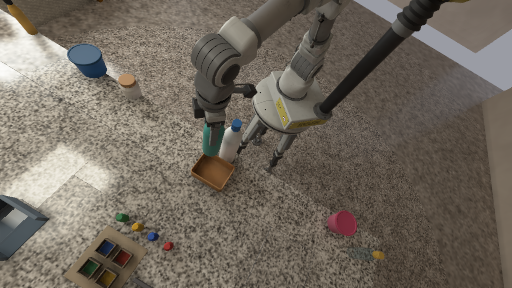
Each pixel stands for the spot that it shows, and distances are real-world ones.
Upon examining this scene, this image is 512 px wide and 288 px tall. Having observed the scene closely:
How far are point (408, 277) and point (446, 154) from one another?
1593 millimetres

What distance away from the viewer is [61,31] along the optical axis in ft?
5.927

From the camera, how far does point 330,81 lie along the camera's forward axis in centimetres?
242.5

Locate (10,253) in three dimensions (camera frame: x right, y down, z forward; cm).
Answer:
(-71.1, 31.7, 58.1)

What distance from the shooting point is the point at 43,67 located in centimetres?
83.5

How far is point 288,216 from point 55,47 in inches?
49.32

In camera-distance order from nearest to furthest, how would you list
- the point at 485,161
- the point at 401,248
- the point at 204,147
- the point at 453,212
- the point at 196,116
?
the point at 196,116
the point at 204,147
the point at 401,248
the point at 453,212
the point at 485,161

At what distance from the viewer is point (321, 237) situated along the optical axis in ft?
2.713

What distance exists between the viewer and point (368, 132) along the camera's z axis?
2228 mm

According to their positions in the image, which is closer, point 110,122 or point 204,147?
point 204,147

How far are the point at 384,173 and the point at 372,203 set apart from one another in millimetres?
385

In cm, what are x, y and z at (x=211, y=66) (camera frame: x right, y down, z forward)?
(-6.6, -11.4, 29.5)

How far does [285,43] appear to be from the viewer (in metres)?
2.513

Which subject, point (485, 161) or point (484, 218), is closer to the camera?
point (484, 218)

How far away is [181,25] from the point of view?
220.1 centimetres

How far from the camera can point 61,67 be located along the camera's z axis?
0.854 metres

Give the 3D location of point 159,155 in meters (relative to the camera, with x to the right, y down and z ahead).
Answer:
(-0.387, 0.046, 0.803)

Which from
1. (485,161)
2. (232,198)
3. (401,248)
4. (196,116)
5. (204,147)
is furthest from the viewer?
(485,161)

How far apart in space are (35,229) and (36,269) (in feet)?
0.375

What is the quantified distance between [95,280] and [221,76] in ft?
2.316

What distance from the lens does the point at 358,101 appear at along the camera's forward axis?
240.0 centimetres

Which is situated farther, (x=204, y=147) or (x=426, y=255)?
(x=426, y=255)

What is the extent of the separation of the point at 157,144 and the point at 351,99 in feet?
7.408
